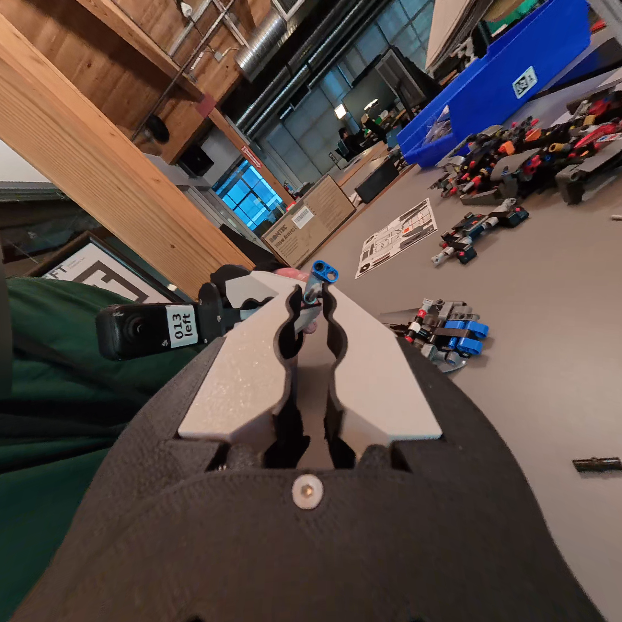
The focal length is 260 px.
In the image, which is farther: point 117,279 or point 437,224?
point 117,279

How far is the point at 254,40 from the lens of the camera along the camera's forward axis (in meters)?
3.641

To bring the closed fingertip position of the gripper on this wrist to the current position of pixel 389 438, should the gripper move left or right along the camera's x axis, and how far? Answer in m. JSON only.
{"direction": "right", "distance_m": 0.018}

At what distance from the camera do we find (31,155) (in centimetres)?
63.9

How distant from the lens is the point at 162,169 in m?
4.445

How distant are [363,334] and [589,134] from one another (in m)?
0.274

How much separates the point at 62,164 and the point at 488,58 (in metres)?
1.065

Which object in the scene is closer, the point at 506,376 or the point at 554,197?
the point at 506,376

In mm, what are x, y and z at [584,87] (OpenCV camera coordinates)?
(390, -318, 373)

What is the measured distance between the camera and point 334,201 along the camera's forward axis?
32.23 inches

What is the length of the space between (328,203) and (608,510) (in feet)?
2.708

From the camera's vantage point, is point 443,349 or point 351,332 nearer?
point 351,332

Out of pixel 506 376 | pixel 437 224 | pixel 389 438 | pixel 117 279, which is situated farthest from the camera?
pixel 117 279

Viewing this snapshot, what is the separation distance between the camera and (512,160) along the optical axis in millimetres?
274

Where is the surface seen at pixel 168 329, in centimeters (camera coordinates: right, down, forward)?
(-12.9, 1.7, 23.6)

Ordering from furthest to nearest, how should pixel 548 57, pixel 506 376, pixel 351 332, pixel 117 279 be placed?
pixel 117 279
pixel 548 57
pixel 506 376
pixel 351 332

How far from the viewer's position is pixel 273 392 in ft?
0.241

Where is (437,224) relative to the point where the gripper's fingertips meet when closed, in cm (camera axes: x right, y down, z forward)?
(19.2, -11.7, 24.4)

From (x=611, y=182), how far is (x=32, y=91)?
103.2 centimetres

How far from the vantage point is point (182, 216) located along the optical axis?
0.729 metres

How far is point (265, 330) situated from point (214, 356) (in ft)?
0.065

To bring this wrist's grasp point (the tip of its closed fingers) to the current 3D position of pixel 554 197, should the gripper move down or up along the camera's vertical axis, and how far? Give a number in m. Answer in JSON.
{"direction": "up", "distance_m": 0.098}

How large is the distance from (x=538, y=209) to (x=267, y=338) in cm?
32.1

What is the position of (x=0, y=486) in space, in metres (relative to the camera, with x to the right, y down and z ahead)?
(-0.172, 0.097, 0.144)

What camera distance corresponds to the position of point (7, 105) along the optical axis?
0.596 m

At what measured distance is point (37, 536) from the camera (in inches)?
5.54

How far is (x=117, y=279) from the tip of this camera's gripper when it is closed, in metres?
0.774
